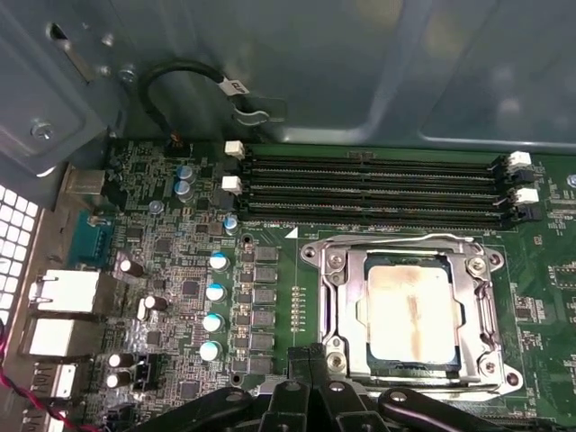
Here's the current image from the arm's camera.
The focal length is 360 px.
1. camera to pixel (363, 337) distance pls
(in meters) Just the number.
0.161
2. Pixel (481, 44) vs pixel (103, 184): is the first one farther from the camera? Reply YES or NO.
NO
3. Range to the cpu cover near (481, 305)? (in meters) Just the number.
0.168
